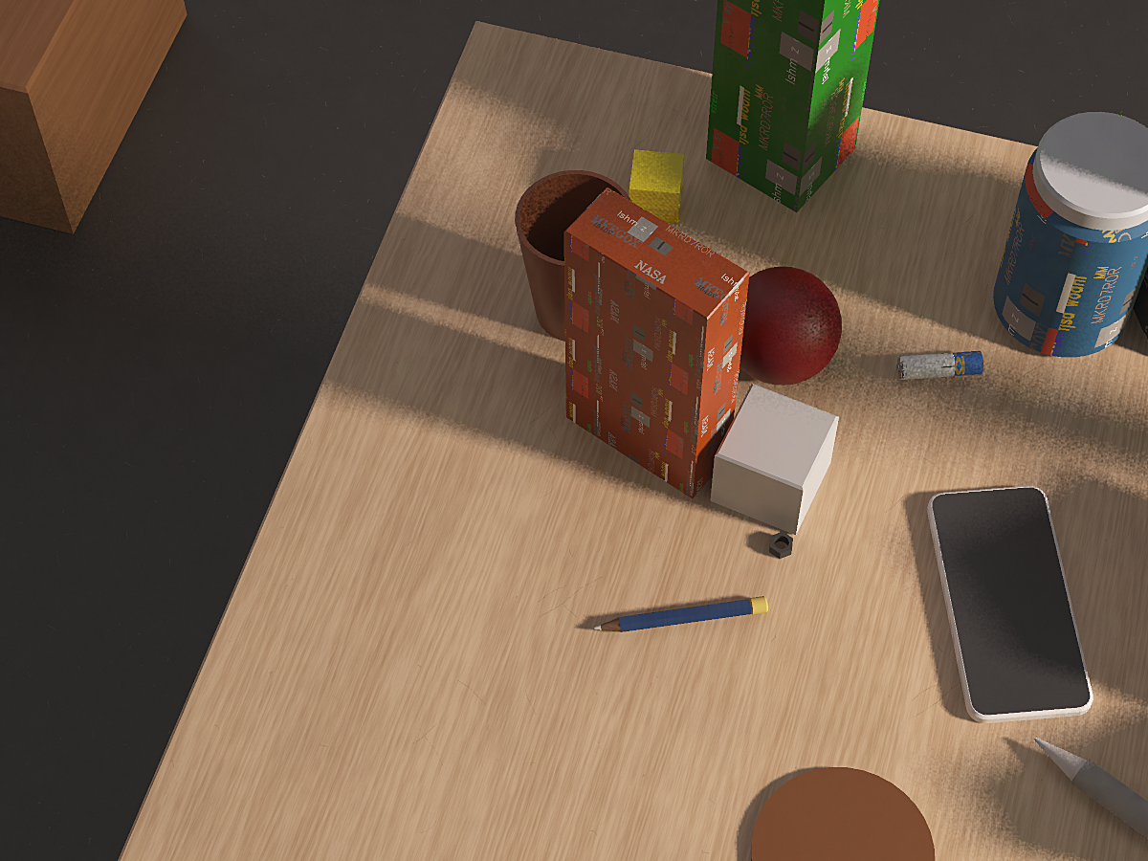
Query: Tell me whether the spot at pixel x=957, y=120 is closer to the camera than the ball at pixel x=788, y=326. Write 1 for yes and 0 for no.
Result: 0
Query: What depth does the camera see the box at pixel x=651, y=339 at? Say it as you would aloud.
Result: one hundred twenty centimetres
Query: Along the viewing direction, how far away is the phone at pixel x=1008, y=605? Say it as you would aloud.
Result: one hundred twenty-six centimetres
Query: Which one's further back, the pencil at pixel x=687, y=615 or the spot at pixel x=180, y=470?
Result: the spot at pixel x=180, y=470
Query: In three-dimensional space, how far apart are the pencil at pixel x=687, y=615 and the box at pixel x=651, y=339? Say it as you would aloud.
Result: sixteen centimetres
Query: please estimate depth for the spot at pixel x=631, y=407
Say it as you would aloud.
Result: one hundred twenty-seven centimetres
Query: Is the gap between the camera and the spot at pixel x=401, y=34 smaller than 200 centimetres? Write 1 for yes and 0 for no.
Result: 0
